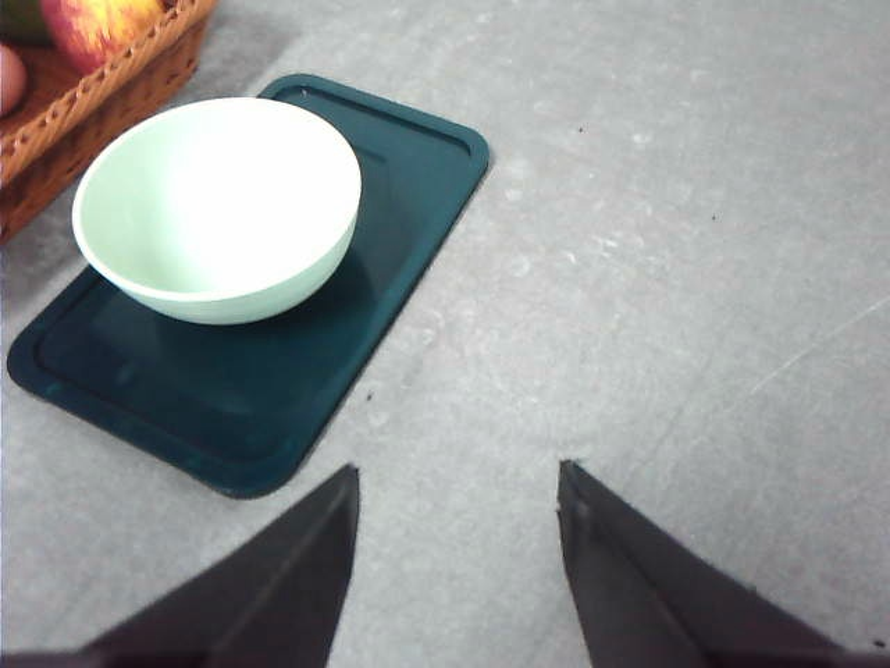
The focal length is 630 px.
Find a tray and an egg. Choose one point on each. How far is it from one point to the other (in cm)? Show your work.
Tray: pixel (232, 402), depth ≈ 31.0 cm
Egg: pixel (14, 77), depth ≈ 39.2 cm
Offset in the image plane ≈ 25.6 cm
Depth offset = 39.2 - 31.0 = 8.2 cm
Distance = sqrt(offset in the image plane^2 + depth offset^2) = sqrt(25.6^2 + 8.2^2) = 26.9 cm
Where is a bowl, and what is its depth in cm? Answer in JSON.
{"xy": [214, 212], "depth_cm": 35.4}
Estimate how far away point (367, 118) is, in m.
0.42
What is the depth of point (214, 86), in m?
0.44
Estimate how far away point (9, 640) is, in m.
0.26
